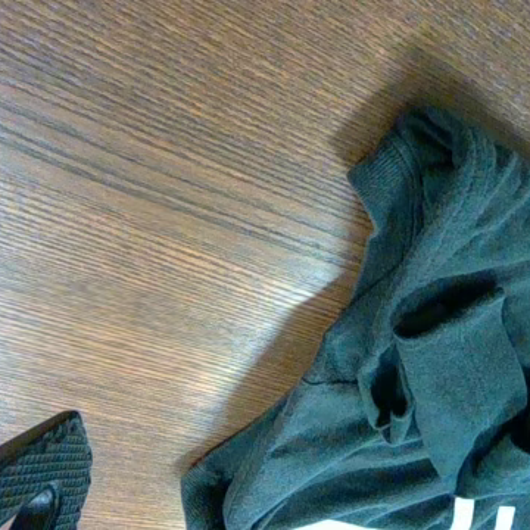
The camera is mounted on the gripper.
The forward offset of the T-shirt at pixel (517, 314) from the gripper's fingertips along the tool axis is 108 mm.
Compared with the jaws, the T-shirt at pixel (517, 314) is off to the right.
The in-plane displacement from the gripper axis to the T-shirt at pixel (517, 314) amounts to 86 mm right and 39 mm down.
